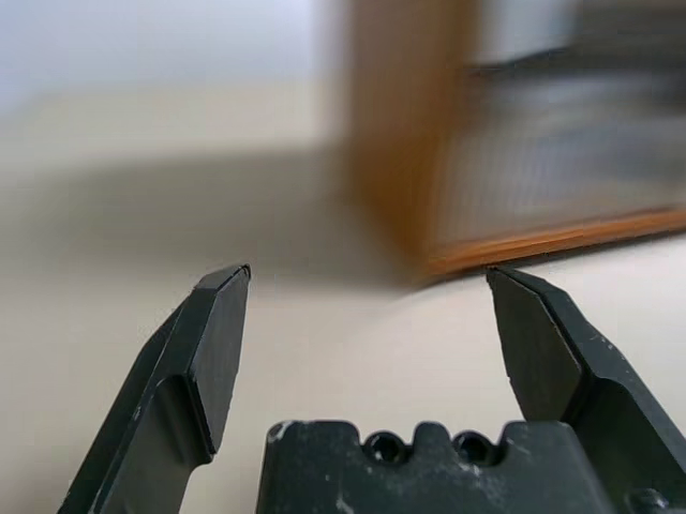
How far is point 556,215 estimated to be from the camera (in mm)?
237

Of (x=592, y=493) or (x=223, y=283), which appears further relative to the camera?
(x=223, y=283)

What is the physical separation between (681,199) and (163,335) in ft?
1.018

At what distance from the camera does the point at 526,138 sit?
0.681 ft

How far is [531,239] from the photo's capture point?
0.239m

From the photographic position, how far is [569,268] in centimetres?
23.4

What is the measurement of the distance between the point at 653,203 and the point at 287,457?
28.6 cm

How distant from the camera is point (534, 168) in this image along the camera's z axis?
218 mm

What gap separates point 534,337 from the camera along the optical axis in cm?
8.5

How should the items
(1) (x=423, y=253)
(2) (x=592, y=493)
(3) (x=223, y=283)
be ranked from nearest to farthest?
(2) (x=592, y=493) < (3) (x=223, y=283) < (1) (x=423, y=253)

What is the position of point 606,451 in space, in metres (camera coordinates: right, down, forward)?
(0.043, 0.032, 0.068)

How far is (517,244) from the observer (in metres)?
0.235

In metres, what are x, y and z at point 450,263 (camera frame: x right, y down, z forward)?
(0.057, 0.004, 0.225)

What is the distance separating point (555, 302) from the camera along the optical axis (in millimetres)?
83

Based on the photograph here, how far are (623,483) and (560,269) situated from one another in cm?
18.7

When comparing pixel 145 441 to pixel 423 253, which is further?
pixel 423 253

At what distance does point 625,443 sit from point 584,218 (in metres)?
0.208

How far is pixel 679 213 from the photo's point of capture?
0.868ft

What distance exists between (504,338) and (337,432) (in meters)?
0.056

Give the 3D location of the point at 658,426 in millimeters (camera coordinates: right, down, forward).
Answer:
(46, 25, 61)

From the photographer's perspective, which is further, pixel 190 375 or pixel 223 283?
pixel 223 283

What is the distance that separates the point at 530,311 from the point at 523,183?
0.153m

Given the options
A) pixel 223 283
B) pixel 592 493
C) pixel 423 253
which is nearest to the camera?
pixel 592 493
